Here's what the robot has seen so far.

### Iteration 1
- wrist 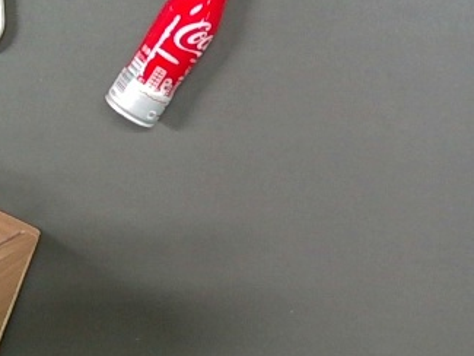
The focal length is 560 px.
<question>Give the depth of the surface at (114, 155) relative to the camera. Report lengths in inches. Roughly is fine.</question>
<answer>24</answer>
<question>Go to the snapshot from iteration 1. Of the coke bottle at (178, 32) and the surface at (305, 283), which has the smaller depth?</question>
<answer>coke bottle at (178, 32)</answer>

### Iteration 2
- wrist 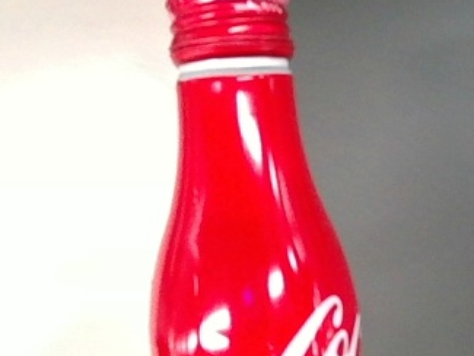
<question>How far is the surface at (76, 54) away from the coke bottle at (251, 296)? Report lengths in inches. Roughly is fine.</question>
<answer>10</answer>
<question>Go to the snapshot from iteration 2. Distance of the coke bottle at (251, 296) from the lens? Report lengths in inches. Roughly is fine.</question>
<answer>4</answer>
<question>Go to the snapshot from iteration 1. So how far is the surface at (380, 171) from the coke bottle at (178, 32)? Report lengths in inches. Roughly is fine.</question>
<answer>9</answer>

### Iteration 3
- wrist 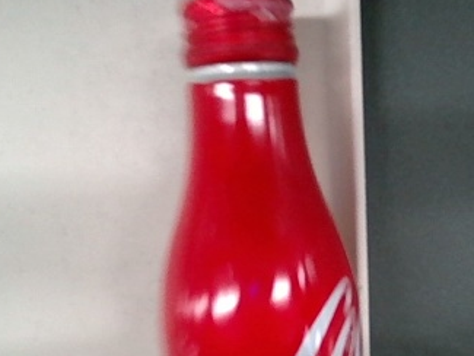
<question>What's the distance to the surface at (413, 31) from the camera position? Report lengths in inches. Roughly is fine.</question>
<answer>7</answer>
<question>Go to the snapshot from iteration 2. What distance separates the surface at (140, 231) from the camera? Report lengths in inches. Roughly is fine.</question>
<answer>13</answer>
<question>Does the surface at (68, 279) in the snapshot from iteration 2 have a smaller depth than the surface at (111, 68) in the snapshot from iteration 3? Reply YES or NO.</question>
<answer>NO</answer>
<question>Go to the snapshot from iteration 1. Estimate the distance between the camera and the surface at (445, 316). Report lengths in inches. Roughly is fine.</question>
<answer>23</answer>
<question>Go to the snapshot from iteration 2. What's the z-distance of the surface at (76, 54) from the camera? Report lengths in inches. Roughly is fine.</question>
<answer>13</answer>
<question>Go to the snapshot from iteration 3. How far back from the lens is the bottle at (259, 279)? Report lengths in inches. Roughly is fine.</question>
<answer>5</answer>
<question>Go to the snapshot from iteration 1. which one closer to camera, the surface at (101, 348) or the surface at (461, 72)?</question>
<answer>surface at (461, 72)</answer>
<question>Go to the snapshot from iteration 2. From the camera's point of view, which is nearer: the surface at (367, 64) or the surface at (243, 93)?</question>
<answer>surface at (243, 93)</answer>
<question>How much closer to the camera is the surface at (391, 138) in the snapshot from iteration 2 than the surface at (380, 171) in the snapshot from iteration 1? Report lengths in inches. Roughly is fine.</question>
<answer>10</answer>
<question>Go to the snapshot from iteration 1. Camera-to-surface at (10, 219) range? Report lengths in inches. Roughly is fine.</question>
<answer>24</answer>
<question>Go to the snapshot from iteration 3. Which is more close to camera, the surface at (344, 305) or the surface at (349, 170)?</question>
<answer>surface at (344, 305)</answer>
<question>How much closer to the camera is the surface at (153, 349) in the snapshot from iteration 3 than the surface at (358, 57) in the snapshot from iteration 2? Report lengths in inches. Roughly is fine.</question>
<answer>5</answer>
